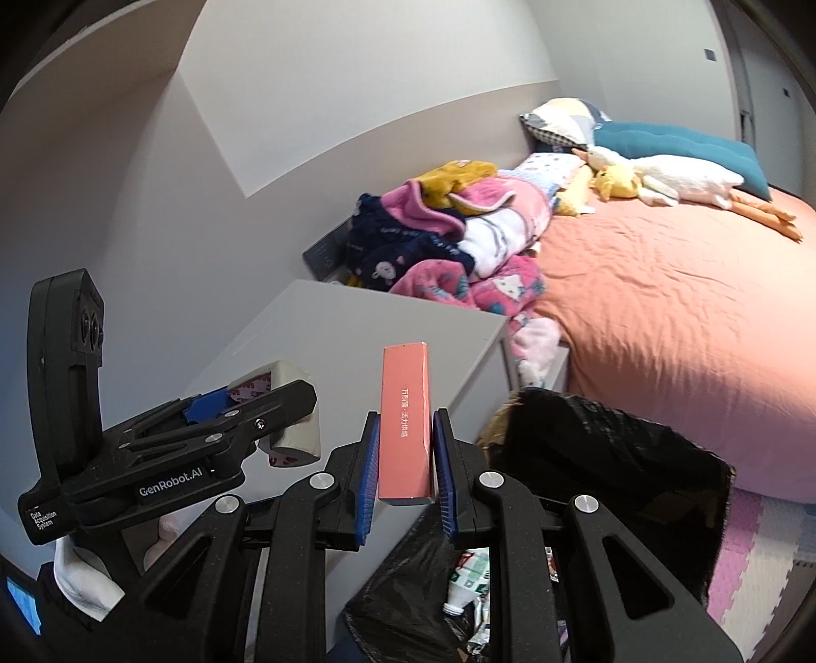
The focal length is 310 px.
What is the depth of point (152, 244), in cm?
40.5
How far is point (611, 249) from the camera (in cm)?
76.7
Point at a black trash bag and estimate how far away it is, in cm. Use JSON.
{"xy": [612, 459], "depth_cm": 30.7}
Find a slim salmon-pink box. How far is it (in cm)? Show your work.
Position in the image: (406, 424)
Endpoints: (380, 425), (430, 423)
Apparent size = sqrt((430 - 380)^2 + (425 - 423)^2) = 50 px
Actual size: about 1.9 cm
Distance = focal length * actual size / apparent size = 310 * 1.9 / 50 = 11.8 cm
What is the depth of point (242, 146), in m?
0.474
